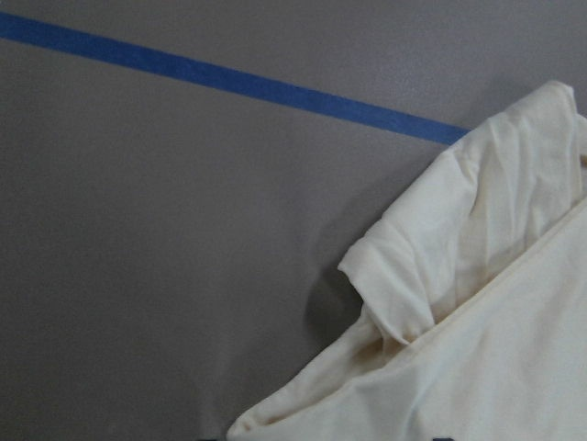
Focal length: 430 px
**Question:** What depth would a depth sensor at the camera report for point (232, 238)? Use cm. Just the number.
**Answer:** 16.4

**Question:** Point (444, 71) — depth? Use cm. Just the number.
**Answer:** 19.6

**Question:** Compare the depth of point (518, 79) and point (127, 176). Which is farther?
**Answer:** point (518, 79)

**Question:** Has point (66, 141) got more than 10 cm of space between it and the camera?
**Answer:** Yes.

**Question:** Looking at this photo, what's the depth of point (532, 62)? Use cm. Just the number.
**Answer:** 20.9

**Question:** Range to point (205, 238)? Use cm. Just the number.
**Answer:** 16.1

